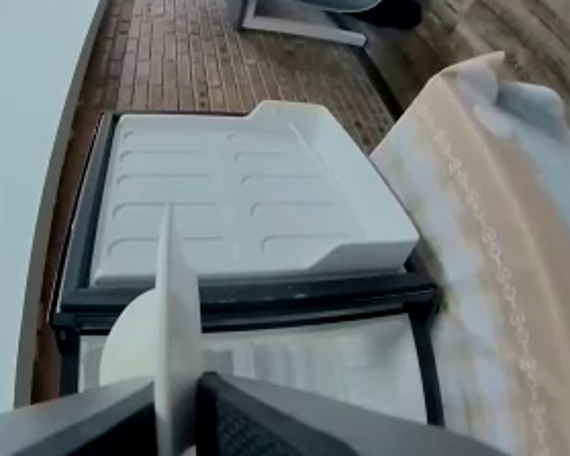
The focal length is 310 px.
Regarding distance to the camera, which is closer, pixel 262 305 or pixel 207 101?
pixel 262 305

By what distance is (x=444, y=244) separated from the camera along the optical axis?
17.93 inches

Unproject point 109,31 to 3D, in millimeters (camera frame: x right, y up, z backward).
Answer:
(-770, 954, -1144)

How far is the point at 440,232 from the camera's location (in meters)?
0.46

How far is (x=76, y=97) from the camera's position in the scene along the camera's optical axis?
2.756ft

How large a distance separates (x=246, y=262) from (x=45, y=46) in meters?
1.20

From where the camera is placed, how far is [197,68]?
3.934 feet

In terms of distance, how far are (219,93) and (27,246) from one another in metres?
0.93

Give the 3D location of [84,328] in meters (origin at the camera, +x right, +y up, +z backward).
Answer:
(-0.197, -0.105, -0.258)

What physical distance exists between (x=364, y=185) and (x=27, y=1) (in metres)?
1.70

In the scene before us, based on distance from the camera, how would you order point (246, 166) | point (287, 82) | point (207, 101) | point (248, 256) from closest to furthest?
point (248, 256)
point (246, 166)
point (207, 101)
point (287, 82)

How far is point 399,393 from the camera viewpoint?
398 mm

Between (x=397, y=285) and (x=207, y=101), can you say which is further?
(x=207, y=101)

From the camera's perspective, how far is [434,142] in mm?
467

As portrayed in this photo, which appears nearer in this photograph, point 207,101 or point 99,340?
point 99,340

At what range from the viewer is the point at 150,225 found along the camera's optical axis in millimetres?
349

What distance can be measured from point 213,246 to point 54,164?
65.0 centimetres

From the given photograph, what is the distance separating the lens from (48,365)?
53.5 cm

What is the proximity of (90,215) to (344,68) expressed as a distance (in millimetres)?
1620

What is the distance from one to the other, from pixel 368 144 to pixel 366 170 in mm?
917

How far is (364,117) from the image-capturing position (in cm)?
142.1

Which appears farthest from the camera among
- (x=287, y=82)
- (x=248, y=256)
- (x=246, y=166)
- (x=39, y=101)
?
(x=287, y=82)

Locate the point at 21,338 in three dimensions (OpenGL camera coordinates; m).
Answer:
(-0.523, -0.238, -0.457)
